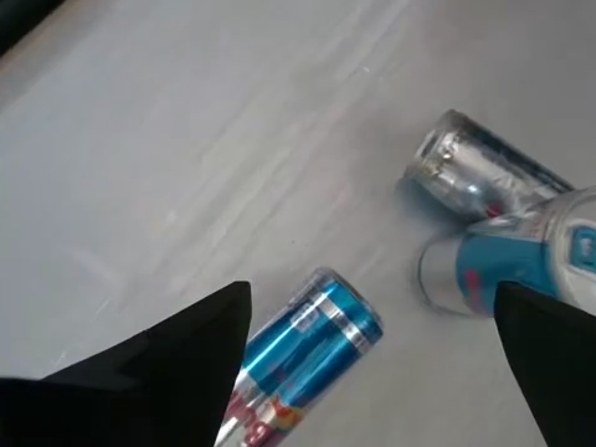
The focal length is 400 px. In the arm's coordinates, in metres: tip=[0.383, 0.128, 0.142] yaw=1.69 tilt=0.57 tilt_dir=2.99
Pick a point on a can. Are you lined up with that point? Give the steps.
Can: at (322, 333)
Going straight down, the gripper lands at: (322, 303)
Error right in the picture ~ 0.000 m
Error up in the picture ~ -0.014 m
Picture right, in the arm's axes = (cos(yaw), sin(yaw)) = (cos(1.69), sin(1.69)) = (-0.119, 0.993)
Picture up, in the arm's axes = (-sin(yaw), cos(yaw)) = (-0.993, -0.119)
Move = error right * picture right + error up * picture up = 0.000 * (-0.119, 0.993) + (-0.014) * (-0.993, -0.119) = (0.014, 0.002) m
Goal = tip + move = (0.383, 0.128) + (0.014, 0.002) = (0.397, 0.130) m
Distance to move = sqrt(0.014**2 + 0.002**2) = 0.014 m
Lined up (within 0.02 m)? 0.014 < 0.02, so yes
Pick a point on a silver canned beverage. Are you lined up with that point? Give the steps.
Silver canned beverage: at (484, 179)
Going straight down, the gripper lands at: (322, 303)
Error right in the picture ~ 0.091 m
Error up in the picture ~ 0.068 m
Picture right, in the arm's axes = (cos(yaw), sin(yaw)) = (cos(1.69), sin(1.69)) = (-0.119, 0.993)
Picture up, in the arm's axes = (-sin(yaw), cos(yaw)) = (-0.993, -0.119)
Move = error right * picture right + error up * picture up = 0.091 * (-0.119, 0.993) + 0.068 * (-0.993, -0.119) = (-0.078, 0.082) m
Goal = tip + move = (0.383, 0.128) + (-0.078, 0.082) = (0.305, 0.210) m
Distance to move = sqrt((-0.078)**2 + 0.082**2) = 0.113 m
Lined up (within 0.02 m)? 0.113 >= 0.02, so no
